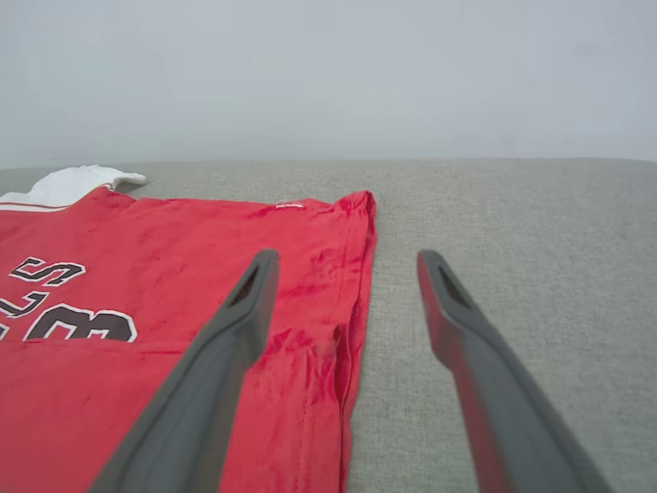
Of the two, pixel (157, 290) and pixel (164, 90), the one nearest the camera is pixel (157, 290).
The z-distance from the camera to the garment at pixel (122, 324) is twenty-four centimetres.
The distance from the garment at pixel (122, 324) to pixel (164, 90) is forty-four centimetres.
